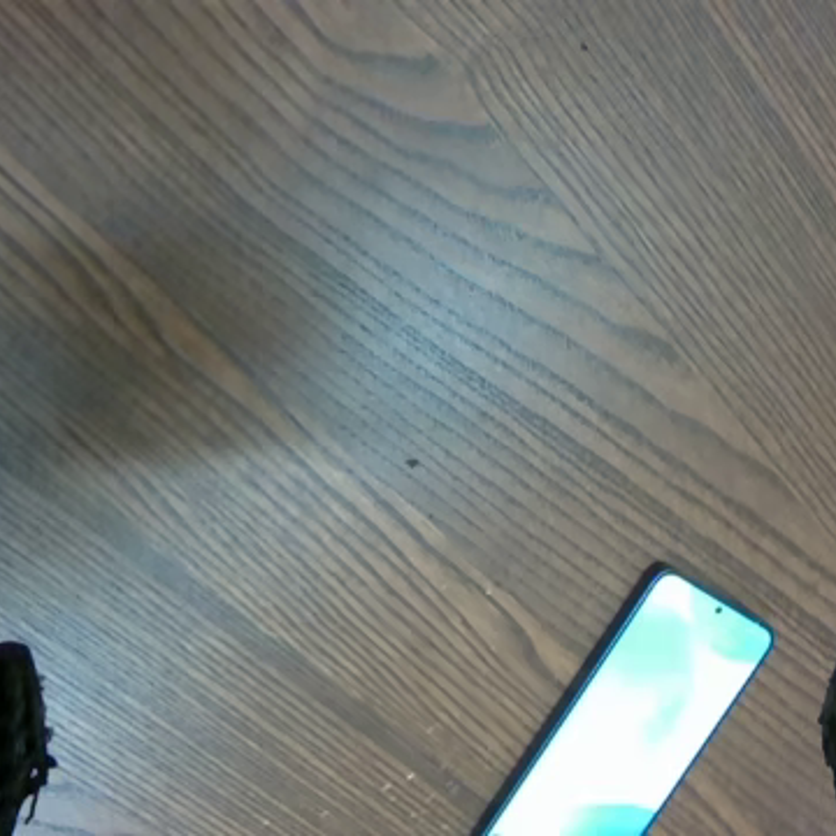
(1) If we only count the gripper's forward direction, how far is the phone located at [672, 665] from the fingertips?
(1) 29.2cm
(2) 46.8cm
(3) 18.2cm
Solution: 3
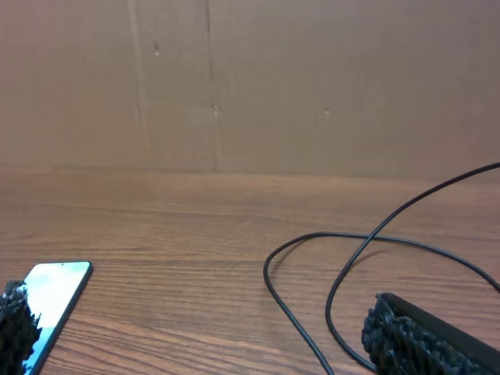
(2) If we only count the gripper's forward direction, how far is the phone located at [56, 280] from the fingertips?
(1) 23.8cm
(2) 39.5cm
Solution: 1
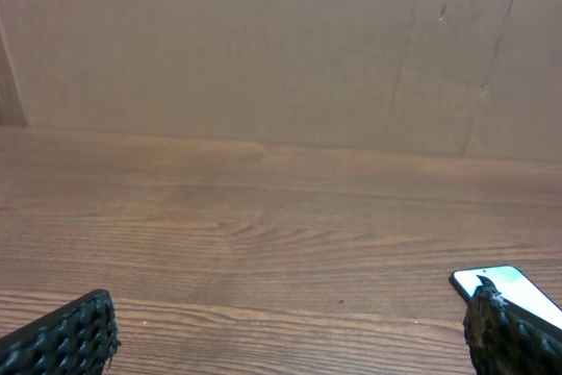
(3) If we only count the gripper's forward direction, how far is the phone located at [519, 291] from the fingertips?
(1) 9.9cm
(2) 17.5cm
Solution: 2
